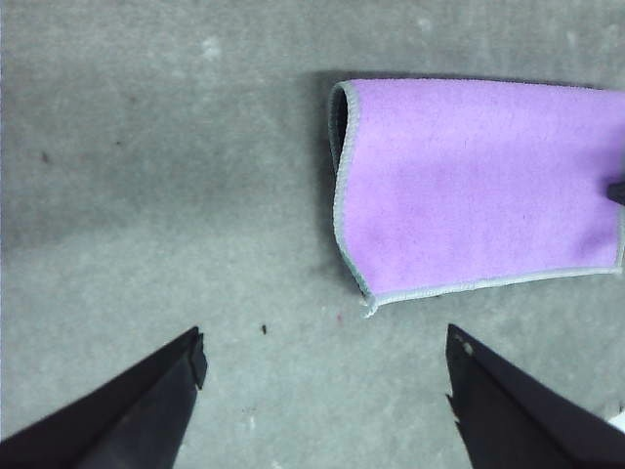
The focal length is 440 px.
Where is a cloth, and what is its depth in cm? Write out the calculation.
Position in the image: (470, 186)
Edge pixels: (475, 79), (481, 288)
Apparent size = sqrt((481 - 475)**2 + (288 - 79)**2) = 209 px
Physical size ~ 12.6 cm
Distance = focal length * physical size / apparent size = 440 * 12.6 / 209 = 26.5 cm
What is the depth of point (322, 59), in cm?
23.3
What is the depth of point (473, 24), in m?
0.274
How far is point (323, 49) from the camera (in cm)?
23.3
